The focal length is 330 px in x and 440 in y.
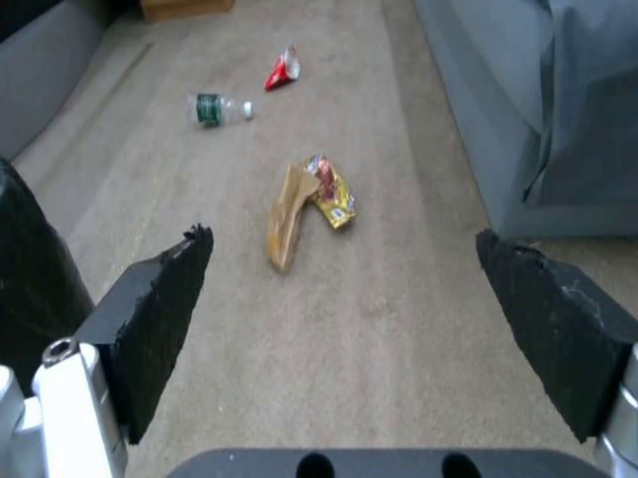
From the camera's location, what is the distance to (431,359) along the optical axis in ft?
1.534

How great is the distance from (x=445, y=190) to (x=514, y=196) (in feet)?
0.551

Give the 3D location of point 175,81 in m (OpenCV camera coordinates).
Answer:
(-0.493, -0.408, 1.105)

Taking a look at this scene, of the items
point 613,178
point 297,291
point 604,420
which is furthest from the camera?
point 297,291

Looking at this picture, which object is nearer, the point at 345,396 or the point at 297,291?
the point at 345,396

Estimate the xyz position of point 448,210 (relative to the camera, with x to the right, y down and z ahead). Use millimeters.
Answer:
(250, -43, 627)

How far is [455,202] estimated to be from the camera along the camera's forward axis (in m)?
0.636

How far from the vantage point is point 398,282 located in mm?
548

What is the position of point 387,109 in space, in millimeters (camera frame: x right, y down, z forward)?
(179, -260, 855)

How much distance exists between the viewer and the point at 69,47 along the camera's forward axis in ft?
3.830

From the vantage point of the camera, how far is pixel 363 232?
62.2 cm

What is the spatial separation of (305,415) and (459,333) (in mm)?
246

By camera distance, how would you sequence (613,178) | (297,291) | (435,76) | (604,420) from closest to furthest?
1. (604,420)
2. (613,178)
3. (297,291)
4. (435,76)

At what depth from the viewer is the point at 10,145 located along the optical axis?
92.0 cm

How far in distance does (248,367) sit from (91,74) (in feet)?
4.052

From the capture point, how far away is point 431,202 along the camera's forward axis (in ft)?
2.112

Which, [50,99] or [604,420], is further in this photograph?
[50,99]

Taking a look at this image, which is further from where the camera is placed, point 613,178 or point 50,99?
point 50,99

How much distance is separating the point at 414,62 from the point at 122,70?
1.064 m

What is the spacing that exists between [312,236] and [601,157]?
438mm

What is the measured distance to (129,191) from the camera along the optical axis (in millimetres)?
786

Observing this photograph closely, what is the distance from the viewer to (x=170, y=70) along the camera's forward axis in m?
1.167

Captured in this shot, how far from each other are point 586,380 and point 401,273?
487mm
